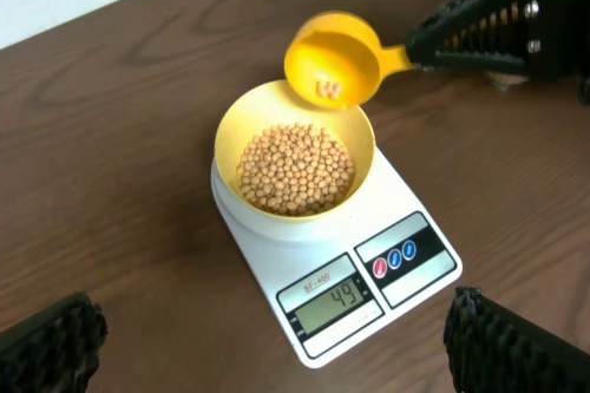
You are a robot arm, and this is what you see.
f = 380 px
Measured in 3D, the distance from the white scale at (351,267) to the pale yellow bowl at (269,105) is 15cm.
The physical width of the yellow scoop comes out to 6cm.
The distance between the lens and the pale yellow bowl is 32cm.
